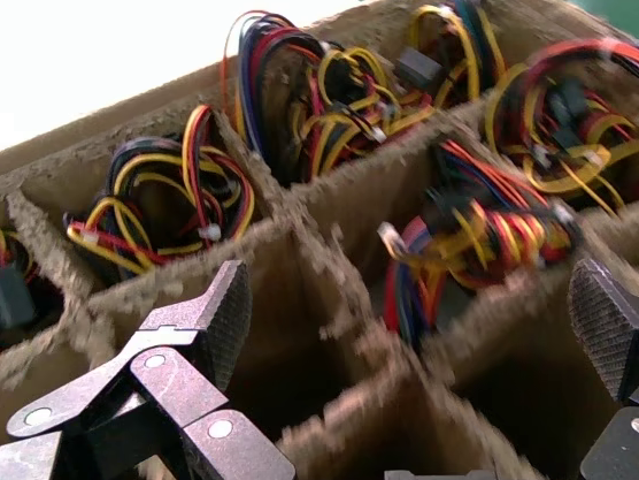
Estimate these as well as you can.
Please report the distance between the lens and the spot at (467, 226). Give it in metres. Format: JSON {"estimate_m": 0.180}
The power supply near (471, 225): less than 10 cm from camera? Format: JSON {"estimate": false}
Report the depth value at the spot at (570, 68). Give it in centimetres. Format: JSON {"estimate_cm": 25.9}
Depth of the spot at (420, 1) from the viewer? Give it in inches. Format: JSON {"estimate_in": 11.5}
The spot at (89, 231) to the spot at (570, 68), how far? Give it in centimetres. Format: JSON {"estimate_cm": 24.9}
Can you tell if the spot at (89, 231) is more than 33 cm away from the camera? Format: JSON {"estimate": false}
